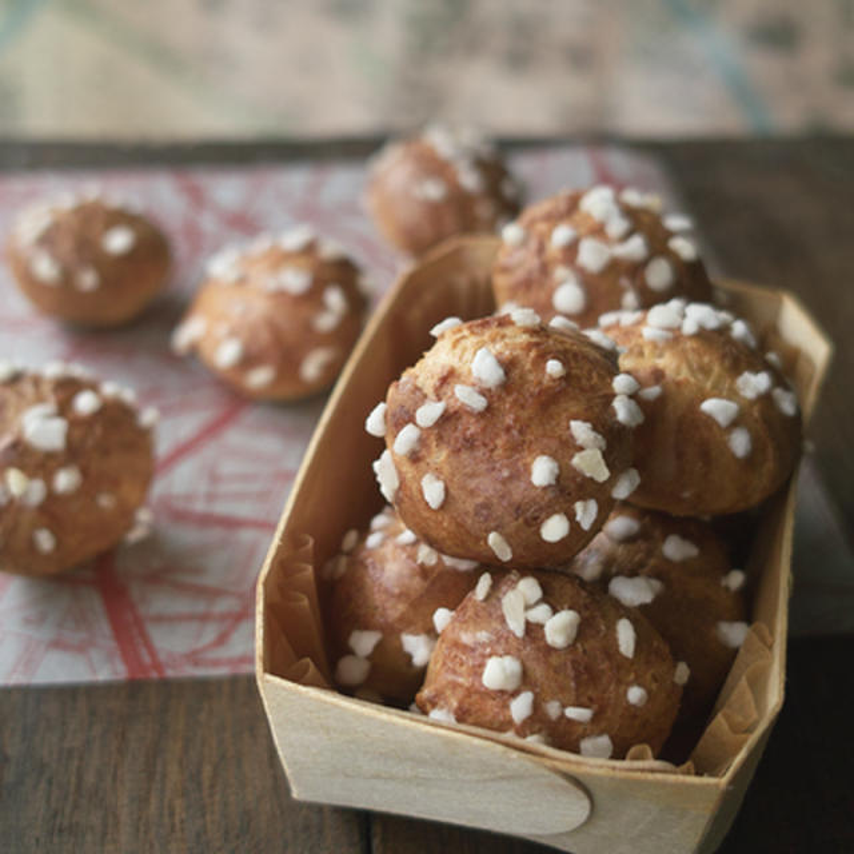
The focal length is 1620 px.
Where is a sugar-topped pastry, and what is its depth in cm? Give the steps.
Location: (507, 441)
Edge pixels: (382, 489), (638, 387)
Size in the image = sqrt((638 - 382)^2 + (489 - 387)^2) = 276 px
True size: about 5.2 cm
Depth = focal length * true size / size in the image = 1620 * 5.2 / 276 = 30.5 cm
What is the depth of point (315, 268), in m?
0.440
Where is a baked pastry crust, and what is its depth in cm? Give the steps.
Location: (553, 667)
Edge pixels: (438, 643), (678, 694)
Size in the image = sqrt((678 - 438)^2 + (694 - 643)^2) = 245 px
True size: about 4.5 cm
Depth = focal length * true size / size in the image = 1620 * 4.5 / 245 = 29.8 cm
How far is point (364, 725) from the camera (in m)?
0.289
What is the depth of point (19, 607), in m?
0.372
